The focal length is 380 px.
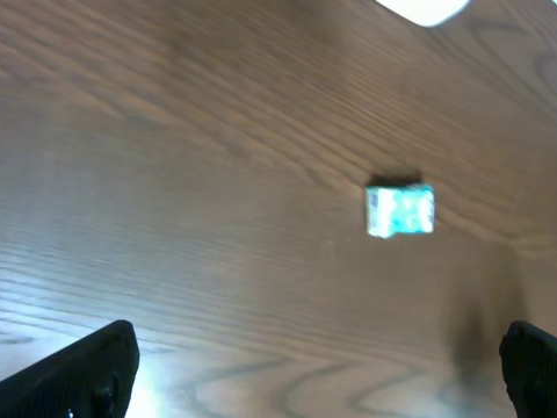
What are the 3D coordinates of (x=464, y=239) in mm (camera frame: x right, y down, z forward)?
(241, 40, 464)

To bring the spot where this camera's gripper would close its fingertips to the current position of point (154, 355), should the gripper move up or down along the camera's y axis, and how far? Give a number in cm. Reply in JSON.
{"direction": "down", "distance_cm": 9.4}

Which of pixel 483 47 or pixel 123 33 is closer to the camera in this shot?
pixel 123 33

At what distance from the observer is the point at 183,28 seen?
316mm

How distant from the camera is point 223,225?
13.63 inches

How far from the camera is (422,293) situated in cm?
44.7

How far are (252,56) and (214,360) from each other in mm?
280

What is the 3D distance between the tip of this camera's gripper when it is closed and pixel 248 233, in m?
0.26

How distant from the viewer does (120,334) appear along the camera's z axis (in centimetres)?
9.5

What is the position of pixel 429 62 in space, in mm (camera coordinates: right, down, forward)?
(172, -167, 413)

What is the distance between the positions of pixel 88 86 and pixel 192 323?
211 millimetres

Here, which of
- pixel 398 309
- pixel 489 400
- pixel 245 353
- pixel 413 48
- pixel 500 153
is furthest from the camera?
pixel 489 400

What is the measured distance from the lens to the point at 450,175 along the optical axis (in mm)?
443

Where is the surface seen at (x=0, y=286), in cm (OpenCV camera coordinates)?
(-20.0, 5.6, 29.1)

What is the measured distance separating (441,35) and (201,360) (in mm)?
430

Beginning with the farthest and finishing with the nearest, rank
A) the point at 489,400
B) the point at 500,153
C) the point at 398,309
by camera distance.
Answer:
the point at 489,400 → the point at 500,153 → the point at 398,309

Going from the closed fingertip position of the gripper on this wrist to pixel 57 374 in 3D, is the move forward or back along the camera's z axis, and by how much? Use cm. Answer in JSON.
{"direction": "back", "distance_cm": 1.9}

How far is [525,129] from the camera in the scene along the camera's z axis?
1.598 ft

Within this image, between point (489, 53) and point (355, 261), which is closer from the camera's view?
point (355, 261)

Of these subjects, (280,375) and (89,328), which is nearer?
(89,328)

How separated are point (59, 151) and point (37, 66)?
60 mm

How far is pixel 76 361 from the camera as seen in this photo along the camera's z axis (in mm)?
80

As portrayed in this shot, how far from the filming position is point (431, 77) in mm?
416

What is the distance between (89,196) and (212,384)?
202 mm

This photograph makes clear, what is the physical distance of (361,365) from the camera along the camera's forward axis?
0.42 metres

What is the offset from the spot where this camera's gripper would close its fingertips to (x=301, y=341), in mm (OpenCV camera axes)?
(16, 104, 295)

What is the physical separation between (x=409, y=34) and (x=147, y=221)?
32.9cm
